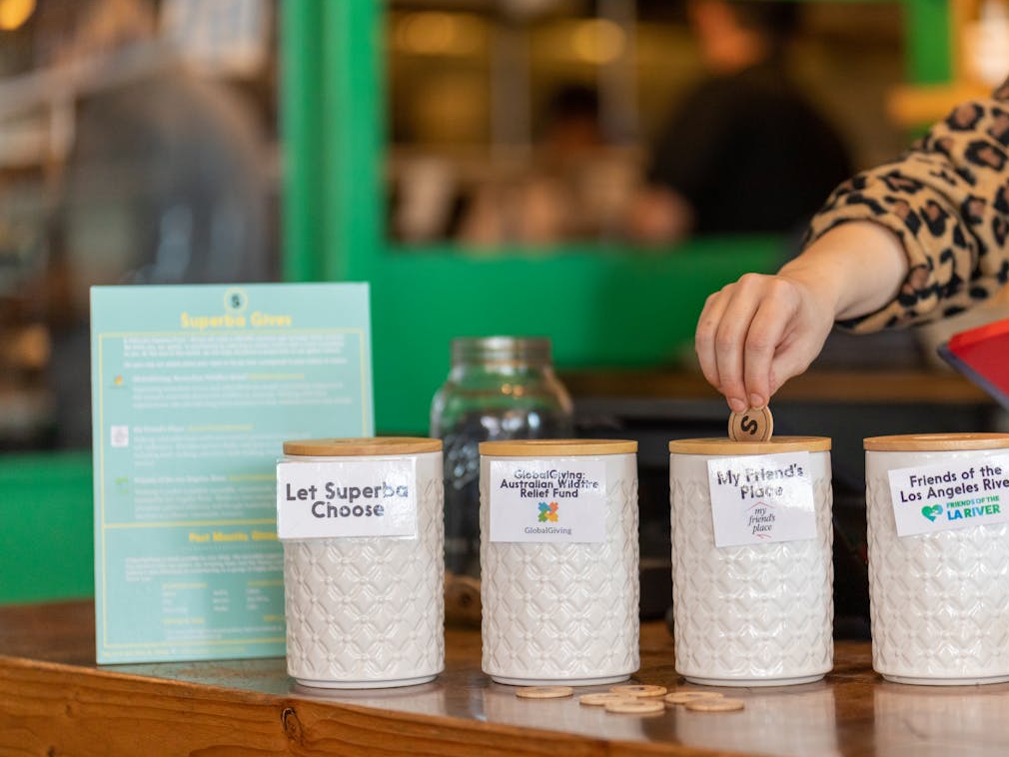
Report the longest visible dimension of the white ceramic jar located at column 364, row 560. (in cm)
About 16.5 cm, I think.
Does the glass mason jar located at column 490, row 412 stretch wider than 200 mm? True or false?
false
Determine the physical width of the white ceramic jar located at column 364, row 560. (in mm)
106 mm
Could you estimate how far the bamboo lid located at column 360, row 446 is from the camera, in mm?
1749 mm from the camera.
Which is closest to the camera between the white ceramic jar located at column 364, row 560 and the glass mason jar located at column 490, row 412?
The white ceramic jar, it seems.
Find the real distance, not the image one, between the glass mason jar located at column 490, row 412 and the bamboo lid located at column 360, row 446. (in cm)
I get 40.4 cm.
